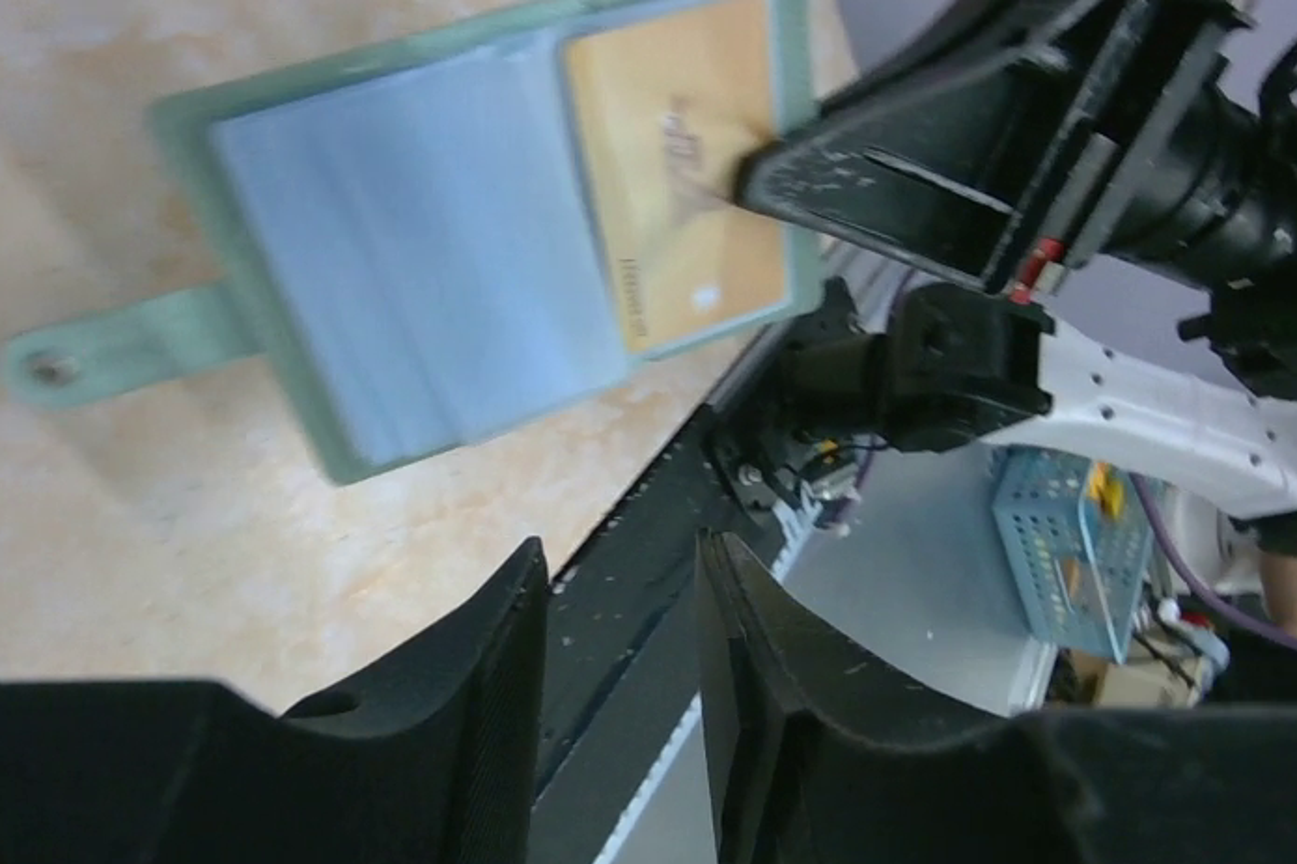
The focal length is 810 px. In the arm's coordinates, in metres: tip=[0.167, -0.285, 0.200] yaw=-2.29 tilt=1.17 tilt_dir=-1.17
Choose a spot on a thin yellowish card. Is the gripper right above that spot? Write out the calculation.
Thin yellowish card: at (670, 75)
Going straight down, the gripper lands at: (246, 544)
Offset right in the image ≈ 0.032 m
Offset up in the image ≈ 0.116 m
Image right, in the arm's axes = (cos(yaw), sin(yaw)) = (cos(-2.29), sin(-2.29)) = (-0.659, -0.752)
Image up, in the arm's axes = (-sin(yaw), cos(yaw)) = (0.752, -0.659)
Move = offset right · image right + offset up · image up = 0.032 · (-0.659, -0.752) + 0.116 · (0.752, -0.659) = (0.066, -0.101) m
Goal = tip + move = (0.167, -0.285) + (0.066, -0.101) = (0.233, -0.386) m
Length of the move = √(0.066² + (-0.101)²) = 0.121 m
Lined up (within 0.02 m)? 0.121 ≥ 0.02, so no
